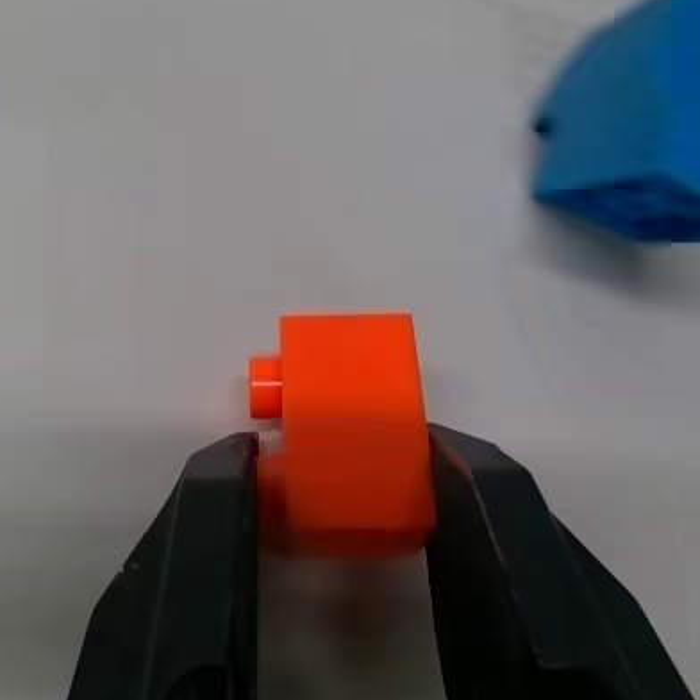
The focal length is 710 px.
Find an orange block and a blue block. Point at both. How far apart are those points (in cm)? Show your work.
Orange block: pixel (350, 416), depth ≈ 8.7 cm
Blue block: pixel (681, 115), depth ≈ 10.0 cm
Difference in the image plane ≈ 6.5 cm
Depth difference = 10.0 − 8.7 = 1.3 cm
Straight-line distance = √(difference in the image plane² + depth difference²) = √(6.5² + 1.3²) = 6.6 cm
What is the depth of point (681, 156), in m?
0.100
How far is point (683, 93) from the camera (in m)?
0.100
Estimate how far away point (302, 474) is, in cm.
8.5
